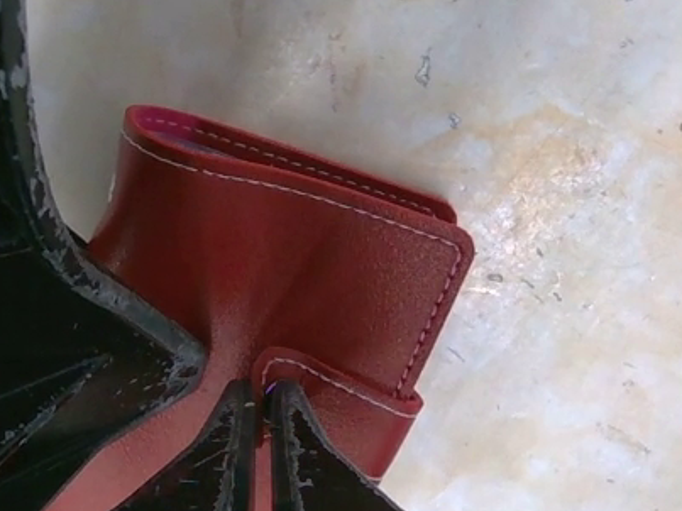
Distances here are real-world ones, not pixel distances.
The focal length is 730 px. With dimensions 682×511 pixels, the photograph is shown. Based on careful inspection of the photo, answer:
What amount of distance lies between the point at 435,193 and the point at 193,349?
0.060 meters

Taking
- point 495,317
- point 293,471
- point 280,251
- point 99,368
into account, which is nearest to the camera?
point 293,471

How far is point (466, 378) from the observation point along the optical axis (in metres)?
0.171

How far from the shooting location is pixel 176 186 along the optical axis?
0.132 m

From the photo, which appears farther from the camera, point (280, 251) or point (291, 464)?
point (280, 251)

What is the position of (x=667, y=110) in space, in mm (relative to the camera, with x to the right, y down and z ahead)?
(65, -29, 153)

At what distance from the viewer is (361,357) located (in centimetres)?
15.1

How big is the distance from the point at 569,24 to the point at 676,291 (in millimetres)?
62

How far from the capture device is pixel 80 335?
103 mm

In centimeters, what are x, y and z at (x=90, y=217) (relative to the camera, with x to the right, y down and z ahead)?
(-5.6, -0.8, 15.9)

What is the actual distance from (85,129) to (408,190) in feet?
0.229

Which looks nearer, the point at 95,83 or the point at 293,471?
the point at 293,471

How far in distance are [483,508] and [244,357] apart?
0.076 metres

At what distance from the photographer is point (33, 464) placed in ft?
0.372

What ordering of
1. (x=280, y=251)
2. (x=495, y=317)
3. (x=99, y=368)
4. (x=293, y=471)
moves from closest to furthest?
(x=293, y=471) → (x=99, y=368) → (x=280, y=251) → (x=495, y=317)

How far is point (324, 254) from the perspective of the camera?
0.143 meters

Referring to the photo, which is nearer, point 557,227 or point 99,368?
point 99,368

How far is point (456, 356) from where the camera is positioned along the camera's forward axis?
6.65 inches

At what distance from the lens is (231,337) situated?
0.148 m

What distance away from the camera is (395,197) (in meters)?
0.155

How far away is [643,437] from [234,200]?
0.370 ft

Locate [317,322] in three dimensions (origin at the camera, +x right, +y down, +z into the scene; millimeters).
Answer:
(-5, 14, 148)

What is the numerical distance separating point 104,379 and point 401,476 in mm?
88
